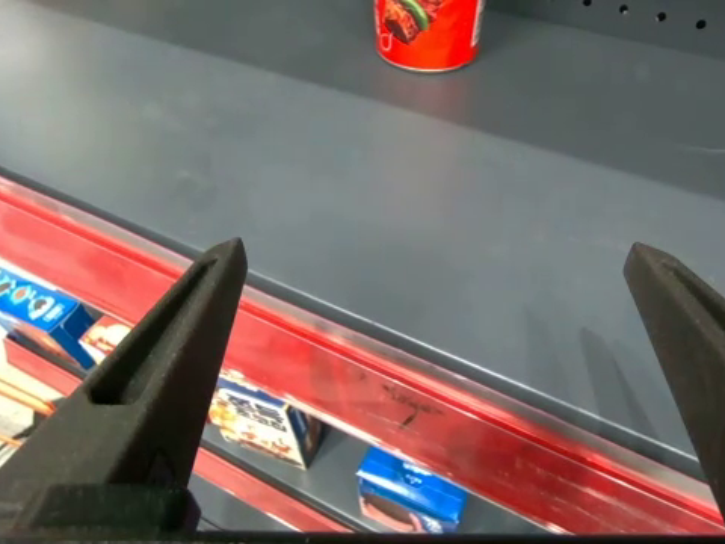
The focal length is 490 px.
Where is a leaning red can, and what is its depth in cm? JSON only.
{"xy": [429, 35], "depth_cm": 28.4}
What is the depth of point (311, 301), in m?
0.185
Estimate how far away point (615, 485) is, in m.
0.155
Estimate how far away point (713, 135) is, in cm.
26.7
